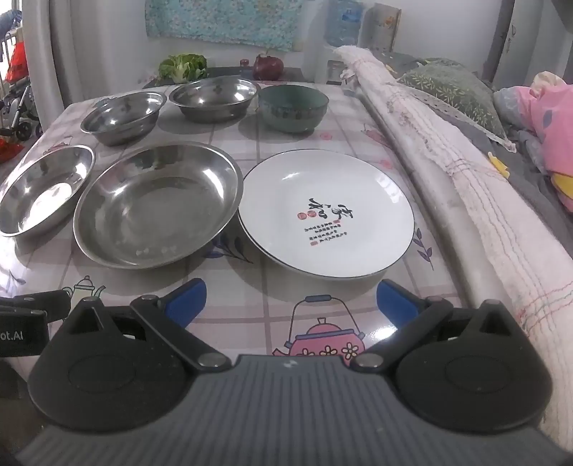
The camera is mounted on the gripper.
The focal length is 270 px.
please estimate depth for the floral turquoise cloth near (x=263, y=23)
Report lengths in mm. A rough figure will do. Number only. 1674
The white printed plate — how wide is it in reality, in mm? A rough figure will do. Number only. 175
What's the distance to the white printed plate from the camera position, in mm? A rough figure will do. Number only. 289
